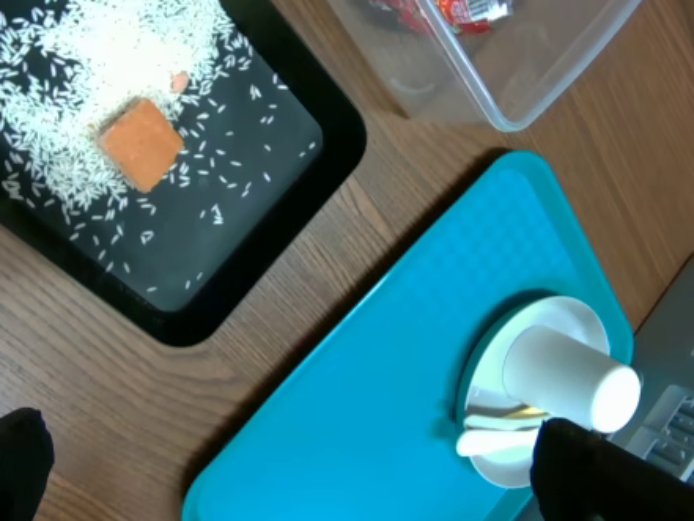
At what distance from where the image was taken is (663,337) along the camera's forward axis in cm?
56.7

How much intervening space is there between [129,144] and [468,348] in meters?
0.33

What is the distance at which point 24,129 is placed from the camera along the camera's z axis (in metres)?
0.26

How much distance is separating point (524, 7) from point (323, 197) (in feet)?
0.76

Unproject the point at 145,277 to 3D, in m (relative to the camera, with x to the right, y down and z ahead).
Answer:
(-0.127, 0.011, 0.311)

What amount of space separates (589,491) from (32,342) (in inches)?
11.94

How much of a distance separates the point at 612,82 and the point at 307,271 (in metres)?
0.34

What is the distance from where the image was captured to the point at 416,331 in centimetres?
42.7

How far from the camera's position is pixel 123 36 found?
0.28 m

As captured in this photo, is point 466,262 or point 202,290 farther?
point 466,262

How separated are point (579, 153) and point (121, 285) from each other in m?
0.41

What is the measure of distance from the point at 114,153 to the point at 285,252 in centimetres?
13.5

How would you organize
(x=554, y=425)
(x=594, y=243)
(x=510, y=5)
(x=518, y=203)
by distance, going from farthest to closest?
(x=594, y=243)
(x=518, y=203)
(x=510, y=5)
(x=554, y=425)

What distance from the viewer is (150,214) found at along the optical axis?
0.30 meters

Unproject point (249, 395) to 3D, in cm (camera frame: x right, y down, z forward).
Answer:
(-7.1, 9.8, 36.7)

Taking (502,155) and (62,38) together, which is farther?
(502,155)

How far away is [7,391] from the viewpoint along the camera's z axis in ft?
0.93

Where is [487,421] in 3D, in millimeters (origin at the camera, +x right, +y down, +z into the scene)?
(117, 136, 449)

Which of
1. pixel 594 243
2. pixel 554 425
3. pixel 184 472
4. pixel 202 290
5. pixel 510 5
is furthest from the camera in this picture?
pixel 594 243

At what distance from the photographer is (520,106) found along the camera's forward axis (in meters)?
0.32

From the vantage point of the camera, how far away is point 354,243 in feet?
1.27

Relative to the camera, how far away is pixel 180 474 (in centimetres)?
35.0

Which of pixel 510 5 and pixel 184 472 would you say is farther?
pixel 510 5
